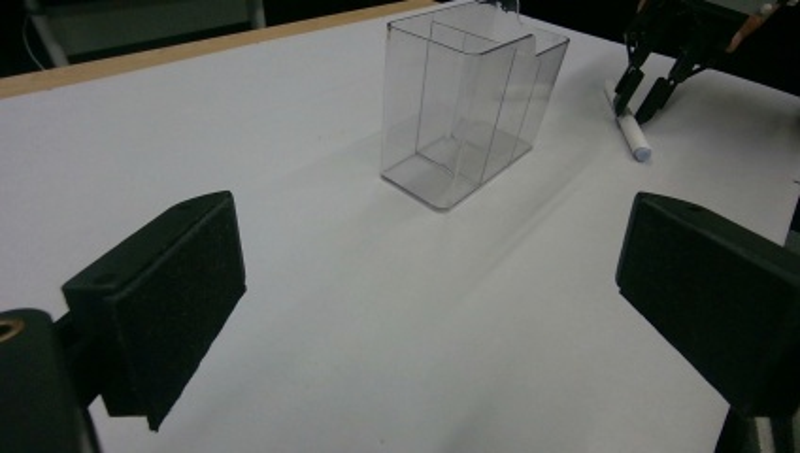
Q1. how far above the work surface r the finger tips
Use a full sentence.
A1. The tool tip's height over the work surface is 9.8 cm.

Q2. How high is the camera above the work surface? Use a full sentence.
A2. The lens's height over the work surface is 17.3 cm.

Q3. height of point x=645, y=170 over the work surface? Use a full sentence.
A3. Point x=645, y=170 is 0.0 cm above the work surface.

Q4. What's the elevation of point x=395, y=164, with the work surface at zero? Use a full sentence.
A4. Measured up from the work surface, point x=395, y=164 is at 1.8 cm.

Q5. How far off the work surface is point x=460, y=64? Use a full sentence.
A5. Relative to the work surface, the height of point x=460, y=64 is 9.8 cm.

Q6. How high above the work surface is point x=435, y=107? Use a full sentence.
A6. Measured up from the work surface, point x=435, y=107 is at 6.9 cm.

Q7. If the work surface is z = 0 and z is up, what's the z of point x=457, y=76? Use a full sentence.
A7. Relative to the work surface, the height of point x=457, y=76 is 9.1 cm.

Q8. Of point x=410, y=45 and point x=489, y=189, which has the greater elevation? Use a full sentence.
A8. The one that's higher is point x=410, y=45.

